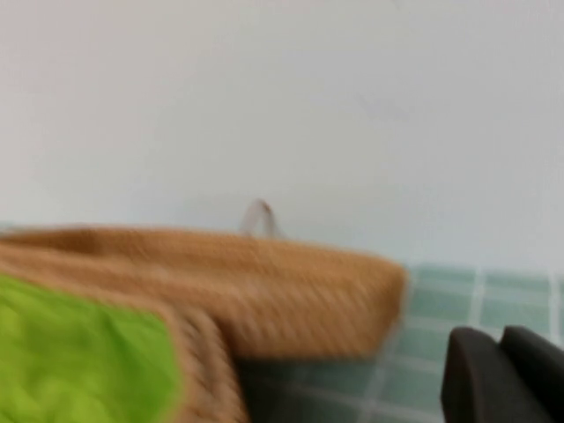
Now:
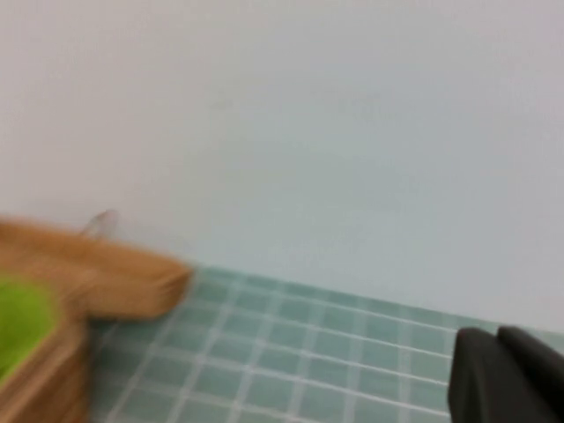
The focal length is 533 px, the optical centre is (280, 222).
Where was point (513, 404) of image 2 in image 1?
on the gripper
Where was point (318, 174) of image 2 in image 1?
out of view
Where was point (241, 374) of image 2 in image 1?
out of view
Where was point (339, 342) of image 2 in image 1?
out of view
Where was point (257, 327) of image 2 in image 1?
hidden
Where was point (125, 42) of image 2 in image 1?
out of view
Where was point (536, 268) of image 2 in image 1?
out of view
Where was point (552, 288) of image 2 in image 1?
out of view
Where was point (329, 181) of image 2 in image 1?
out of view
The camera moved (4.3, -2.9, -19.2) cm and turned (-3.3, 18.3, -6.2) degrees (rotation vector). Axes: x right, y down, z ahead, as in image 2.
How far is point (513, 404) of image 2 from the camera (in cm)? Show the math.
In image 1: it moves with the camera, so can't triangulate
Estimated depth ≈ 8.4 cm
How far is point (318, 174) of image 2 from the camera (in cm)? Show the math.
In image 1: out of view, so can't triangulate
Estimated depth ≈ 56.3 cm
